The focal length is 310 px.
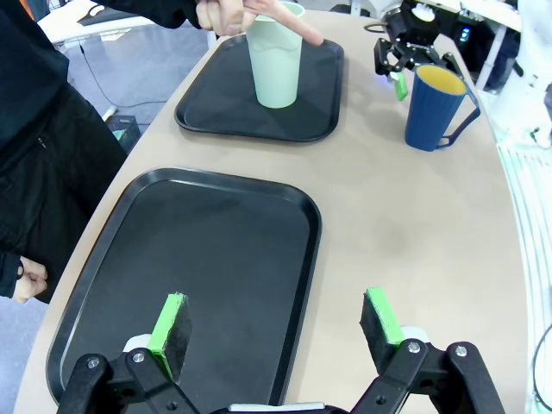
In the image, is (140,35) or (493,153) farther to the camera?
(140,35)

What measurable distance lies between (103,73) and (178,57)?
0.74 m

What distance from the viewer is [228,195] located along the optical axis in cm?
39.8

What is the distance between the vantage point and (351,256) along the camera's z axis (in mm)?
348

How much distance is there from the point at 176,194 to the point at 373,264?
26.4 centimetres

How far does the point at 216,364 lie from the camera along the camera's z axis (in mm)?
283

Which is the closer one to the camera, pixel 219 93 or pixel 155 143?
pixel 155 143

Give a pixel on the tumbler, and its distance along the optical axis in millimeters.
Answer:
(276, 56), 408 millimeters

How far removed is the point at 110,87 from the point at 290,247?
8.340 feet

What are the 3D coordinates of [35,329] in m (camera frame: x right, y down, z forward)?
(-1.169, 0.564, 1.124)

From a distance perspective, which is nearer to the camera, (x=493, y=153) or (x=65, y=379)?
(x=65, y=379)

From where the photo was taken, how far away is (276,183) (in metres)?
0.39

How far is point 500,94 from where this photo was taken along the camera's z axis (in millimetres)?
642

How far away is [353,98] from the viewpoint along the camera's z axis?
0.51 metres

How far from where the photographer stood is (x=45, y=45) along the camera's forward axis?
0.36 meters

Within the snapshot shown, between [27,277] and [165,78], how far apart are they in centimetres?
218.0

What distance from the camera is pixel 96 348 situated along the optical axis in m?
0.29

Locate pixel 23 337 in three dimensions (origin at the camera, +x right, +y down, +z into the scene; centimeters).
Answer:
(-125.1, 61.8, 109.3)
